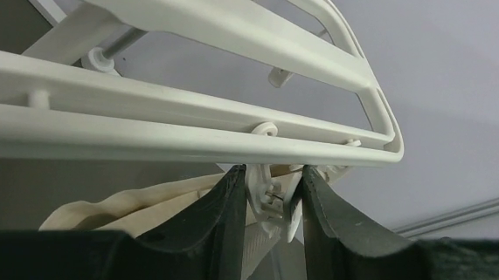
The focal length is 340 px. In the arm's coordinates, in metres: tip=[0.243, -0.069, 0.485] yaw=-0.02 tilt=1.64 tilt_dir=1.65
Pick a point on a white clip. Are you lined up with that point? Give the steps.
White clip: at (276, 211)
Spot straight below the gripper: (273, 173)
Error right in the image ≈ 0.003 m
Error up in the image ≈ -0.018 m
Image right, in the arm's axes = (cos(yaw), sin(yaw)) = (cos(-0.02), sin(-0.02)) = (1.000, -0.020)
Image up, in the arm's axes = (-sin(yaw), cos(yaw)) = (0.020, 1.000)
Move = error right × image right + error up × image up = 0.003 × (1.000, -0.020) + (-0.018) × (0.020, 1.000) = (0.003, -0.018) m
Goal = tip + move = (0.243, -0.069) + (0.003, -0.018) = (0.246, -0.087) m
Length of the move = √(0.003² + (-0.018)²) = 0.018 m
Lined up (within 0.02 m)? 0.018 < 0.02, so yes
